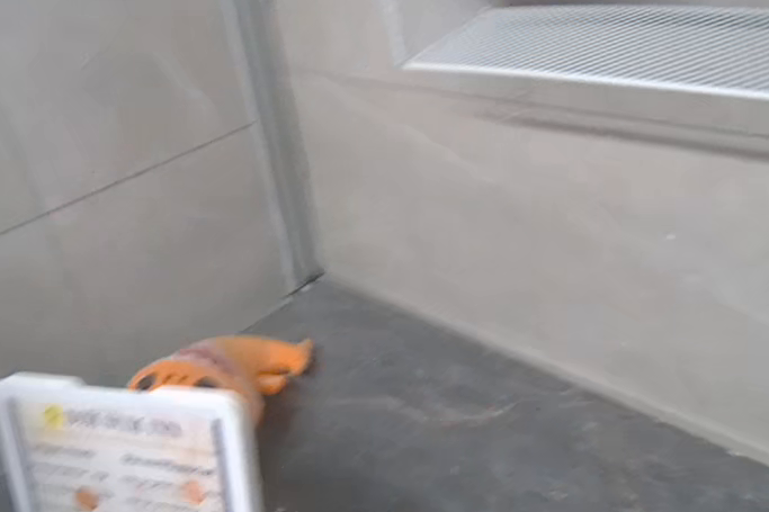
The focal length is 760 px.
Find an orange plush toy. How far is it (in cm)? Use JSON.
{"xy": [187, 364], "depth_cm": 65.2}
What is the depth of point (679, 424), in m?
0.62
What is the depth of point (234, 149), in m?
0.89
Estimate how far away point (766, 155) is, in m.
0.50
